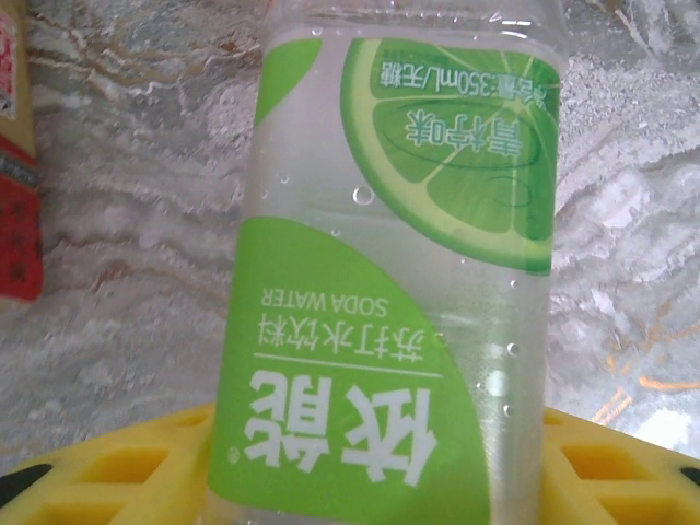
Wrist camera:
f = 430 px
The surface at (643,319) has a depth from the camera of 14.0 cm.
The surface at (43,62) appears at a camera distance of 15.8 cm.
In camera coordinates, the surface at (388,246) has a depth of 6.2 cm.
The depth of the surface at (618,193) is 14.9 cm.
From the surface at (537,206) to the surface at (388,246) it is 2.4 cm.
From where the picture was taken, the surface at (537,206) is about 6.4 cm away.
From the lens, the surface at (423,230) is about 6.2 cm away.
The direct distance between the surface at (43,62) and the surface at (164,18) works out to 4.7 cm.
